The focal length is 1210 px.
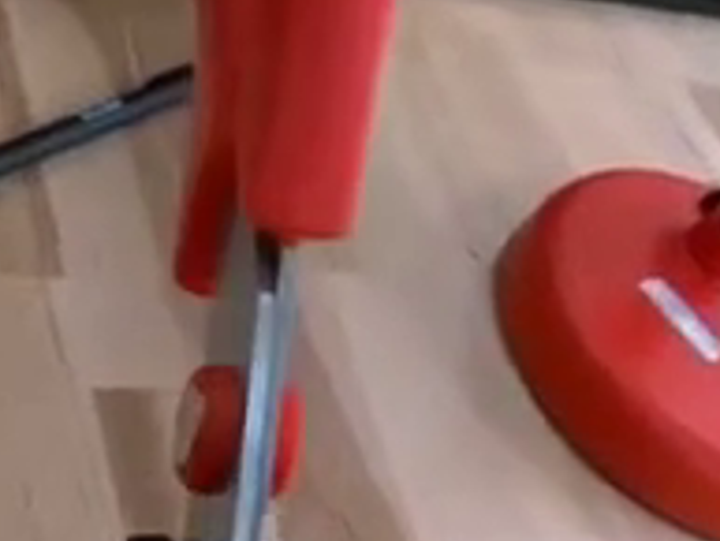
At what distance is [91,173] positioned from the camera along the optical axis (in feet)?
1.266

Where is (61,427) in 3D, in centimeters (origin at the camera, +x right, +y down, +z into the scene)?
(-8.0, 4.2, 31.7)

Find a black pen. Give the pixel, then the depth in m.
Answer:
[61,128], 0.383 m

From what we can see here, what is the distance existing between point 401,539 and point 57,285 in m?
0.122

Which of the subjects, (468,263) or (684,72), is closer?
(468,263)

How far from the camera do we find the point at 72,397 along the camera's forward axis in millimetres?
325

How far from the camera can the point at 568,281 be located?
417mm

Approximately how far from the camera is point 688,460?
39.1cm

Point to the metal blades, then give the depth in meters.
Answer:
(240, 539), 0.094 meters

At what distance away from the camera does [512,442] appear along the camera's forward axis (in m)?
0.392

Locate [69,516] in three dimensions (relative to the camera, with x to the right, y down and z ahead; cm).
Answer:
(-7.4, 6.3, 30.0)

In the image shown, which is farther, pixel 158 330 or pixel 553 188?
pixel 553 188

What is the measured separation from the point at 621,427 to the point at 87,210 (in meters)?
0.177

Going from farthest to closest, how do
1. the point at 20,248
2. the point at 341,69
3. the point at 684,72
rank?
the point at 684,72
the point at 20,248
the point at 341,69

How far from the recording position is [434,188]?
46.0 centimetres

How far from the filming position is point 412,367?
39.3cm

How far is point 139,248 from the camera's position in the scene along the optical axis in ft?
1.227

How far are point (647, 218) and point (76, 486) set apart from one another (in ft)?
0.770

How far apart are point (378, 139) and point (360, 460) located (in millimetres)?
149
